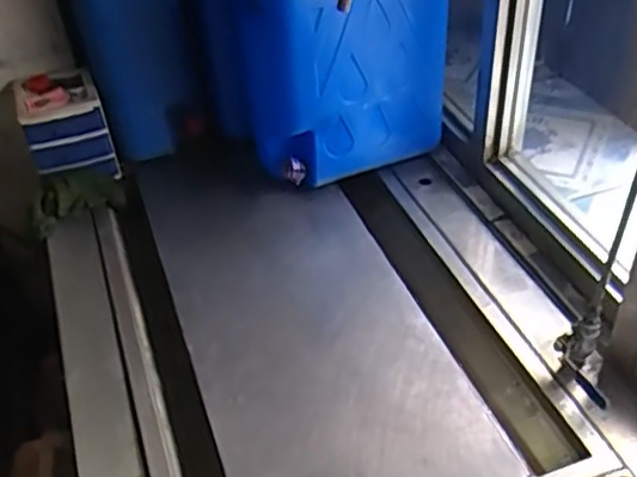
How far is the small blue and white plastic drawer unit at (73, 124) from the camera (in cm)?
132.1
